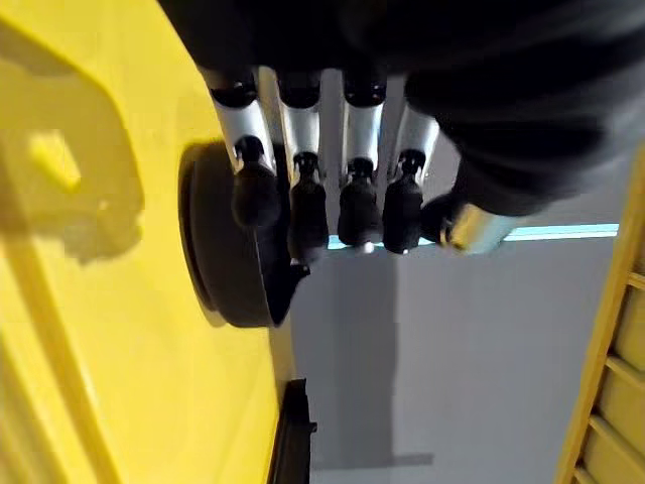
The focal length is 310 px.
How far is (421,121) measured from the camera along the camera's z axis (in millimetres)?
111

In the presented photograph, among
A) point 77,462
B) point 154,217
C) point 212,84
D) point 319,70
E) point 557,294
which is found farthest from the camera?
point 557,294

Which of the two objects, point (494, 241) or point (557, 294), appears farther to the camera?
point (557, 294)

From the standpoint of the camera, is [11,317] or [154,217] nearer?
[11,317]

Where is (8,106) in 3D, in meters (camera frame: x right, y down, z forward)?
(-0.106, -0.051, 0.103)

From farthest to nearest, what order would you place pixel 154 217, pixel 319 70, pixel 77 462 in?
pixel 154 217, pixel 77 462, pixel 319 70

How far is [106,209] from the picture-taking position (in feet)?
0.49

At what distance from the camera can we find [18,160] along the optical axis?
107 mm

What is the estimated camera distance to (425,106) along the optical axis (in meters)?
0.06

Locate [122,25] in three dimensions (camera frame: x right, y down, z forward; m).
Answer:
(-0.105, -0.119, 0.160)

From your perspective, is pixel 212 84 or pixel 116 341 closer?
pixel 212 84

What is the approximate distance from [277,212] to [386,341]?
89.6cm

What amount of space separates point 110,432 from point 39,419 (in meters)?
0.04

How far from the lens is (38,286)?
11.3 cm

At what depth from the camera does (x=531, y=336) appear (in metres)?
0.93

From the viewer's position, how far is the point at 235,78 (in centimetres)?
9.0

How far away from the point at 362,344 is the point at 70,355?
88.7 centimetres

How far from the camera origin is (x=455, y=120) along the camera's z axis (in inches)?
2.40

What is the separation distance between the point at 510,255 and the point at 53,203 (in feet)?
3.16

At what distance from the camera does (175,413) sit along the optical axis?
19.8 centimetres

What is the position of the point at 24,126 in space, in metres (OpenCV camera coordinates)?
(-0.106, -0.047, 0.109)

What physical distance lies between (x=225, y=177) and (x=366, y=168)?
138 mm

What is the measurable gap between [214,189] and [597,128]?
8.82 inches
